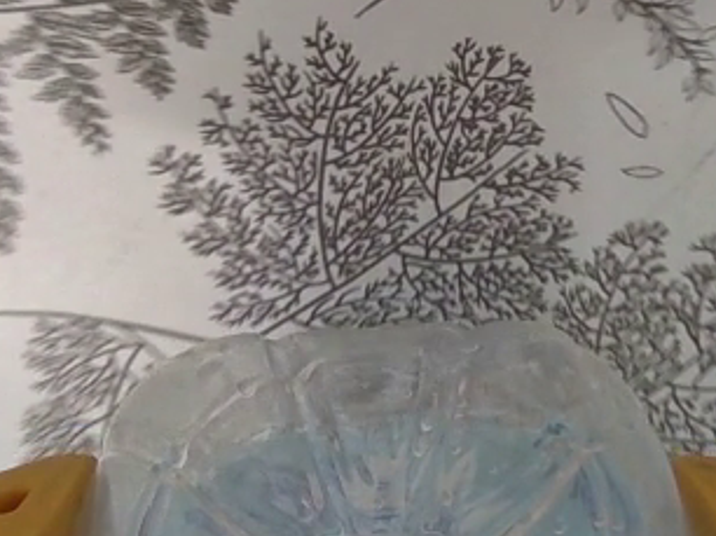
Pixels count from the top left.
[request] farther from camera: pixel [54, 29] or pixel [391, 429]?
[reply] pixel [54, 29]
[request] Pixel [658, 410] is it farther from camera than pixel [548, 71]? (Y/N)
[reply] Y
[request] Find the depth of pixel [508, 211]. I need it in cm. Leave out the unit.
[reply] 13.7
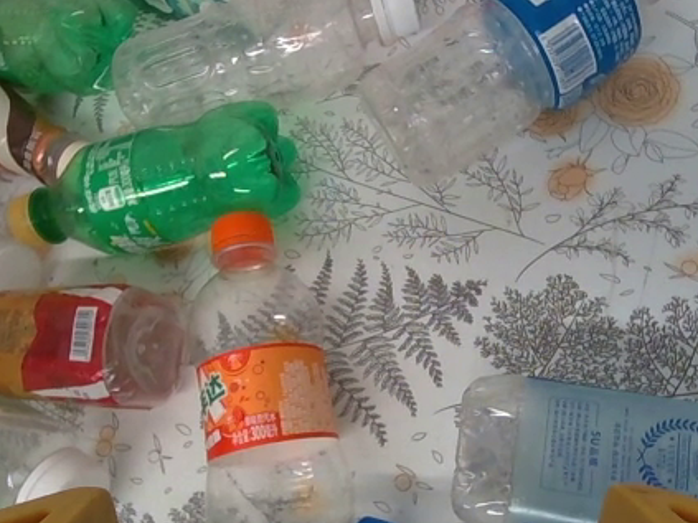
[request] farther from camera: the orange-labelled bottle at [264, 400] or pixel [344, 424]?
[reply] pixel [344, 424]
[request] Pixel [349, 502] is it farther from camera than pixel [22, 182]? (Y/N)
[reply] N
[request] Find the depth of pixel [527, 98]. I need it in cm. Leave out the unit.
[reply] 28.6
